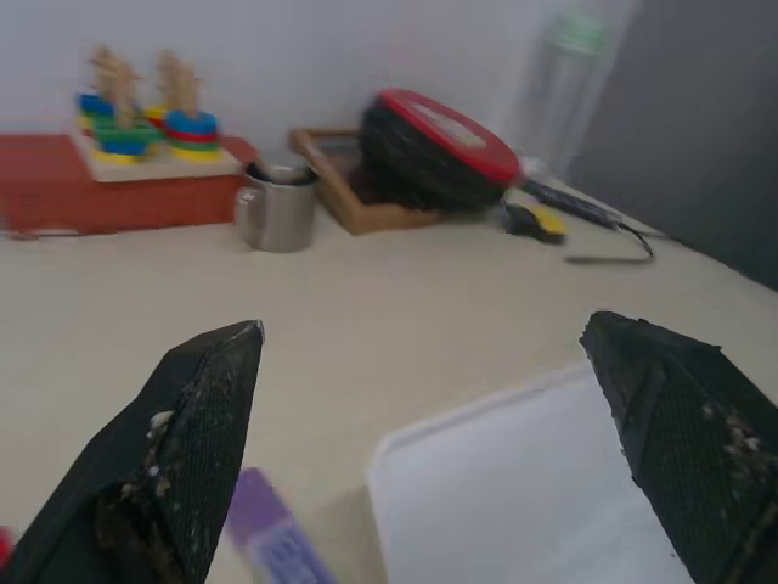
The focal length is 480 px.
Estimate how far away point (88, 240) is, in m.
0.406
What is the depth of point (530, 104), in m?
0.898
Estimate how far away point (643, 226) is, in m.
0.751
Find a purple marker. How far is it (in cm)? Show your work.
Pixel: (274, 535)
Edge pixels: (243, 555), (295, 522)
Size in pixels = sqrt((295 - 243)^2 + (555 - 522)^2) = 62 px
True size: about 2.7 cm
Depth = focal length * true size / size in pixels = 480 * 2.7 / 62 = 20.9 cm
